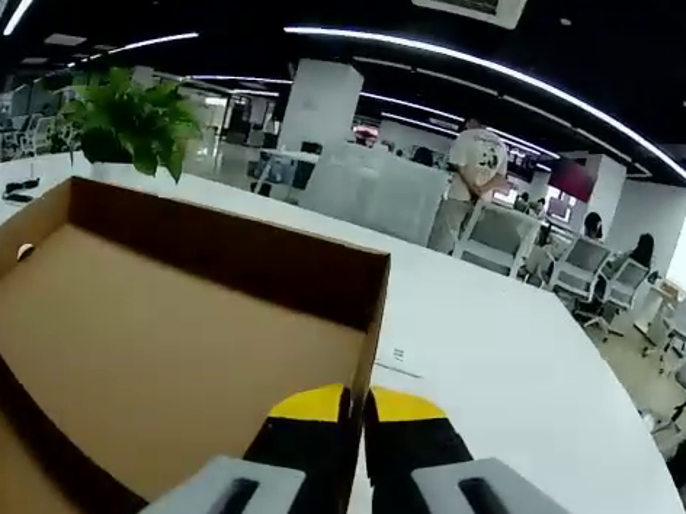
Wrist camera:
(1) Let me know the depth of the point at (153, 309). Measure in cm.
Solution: Approximately 16.0cm
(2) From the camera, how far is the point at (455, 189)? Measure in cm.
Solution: Approximately 247.1cm
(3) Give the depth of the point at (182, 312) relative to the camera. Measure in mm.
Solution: Approximately 163mm
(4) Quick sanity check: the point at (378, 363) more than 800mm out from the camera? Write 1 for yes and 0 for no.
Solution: 0
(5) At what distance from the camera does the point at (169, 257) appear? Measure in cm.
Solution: Approximately 19.0cm
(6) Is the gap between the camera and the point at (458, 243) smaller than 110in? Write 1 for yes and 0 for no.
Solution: 1
